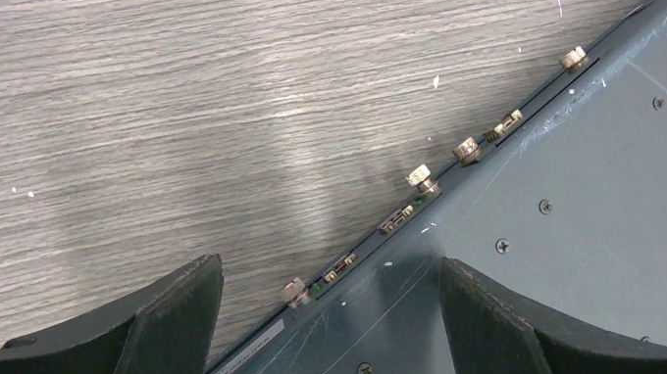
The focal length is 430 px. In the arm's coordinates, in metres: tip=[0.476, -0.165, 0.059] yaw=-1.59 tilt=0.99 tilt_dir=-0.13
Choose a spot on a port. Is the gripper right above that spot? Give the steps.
Port: at (349, 257)
Where the gripper would land: (316, 265)
Error right in the picture ≈ 0.010 m
Error up in the picture ≈ 0.002 m
Picture right, in the arm's axes = (cos(yaw), sin(yaw)) = (cos(-1.59), sin(-1.59)) = (-0.019, -1.000)
Picture up, in the arm's axes = (-sin(yaw), cos(yaw)) = (1.000, -0.019)
Move = error right × picture right + error up × picture up = 0.010 × (-0.019, -1.000) + 0.002 × (1.000, -0.019) = (0.002, -0.010) m
Target = tip + move = (0.476, -0.165) + (0.002, -0.010) = (0.478, -0.175) m
Distance to move = √(0.002² + (-0.010)²) = 0.010 m
Lined up (within 0.02 m)? 0.010 < 0.02, so yes
